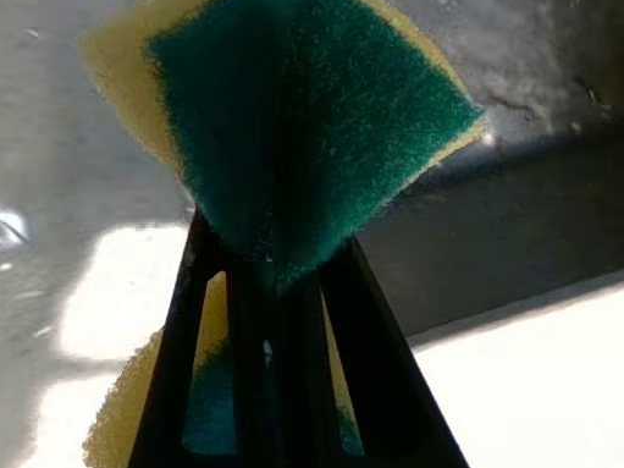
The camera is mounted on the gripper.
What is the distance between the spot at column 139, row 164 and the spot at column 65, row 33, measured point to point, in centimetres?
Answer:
5.6 cm or so.
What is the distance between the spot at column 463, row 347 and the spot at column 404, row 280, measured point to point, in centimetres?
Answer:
6.0 cm or so.
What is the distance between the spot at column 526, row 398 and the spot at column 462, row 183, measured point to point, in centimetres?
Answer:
20.5 cm or so.
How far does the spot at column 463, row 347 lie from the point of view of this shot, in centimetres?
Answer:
Maybe 34.2 cm.
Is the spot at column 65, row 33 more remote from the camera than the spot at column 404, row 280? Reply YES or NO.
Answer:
NO
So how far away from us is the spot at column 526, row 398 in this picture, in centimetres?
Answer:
Depth: 35.8 cm.
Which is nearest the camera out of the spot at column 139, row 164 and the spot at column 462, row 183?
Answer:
The spot at column 139, row 164 is in front.
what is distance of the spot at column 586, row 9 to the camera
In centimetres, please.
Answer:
That's 59.3 cm.
